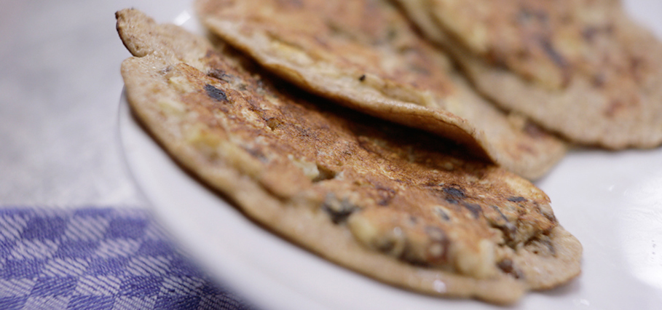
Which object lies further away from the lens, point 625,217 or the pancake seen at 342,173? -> Point 625,217.
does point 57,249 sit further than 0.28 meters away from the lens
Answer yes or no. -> no
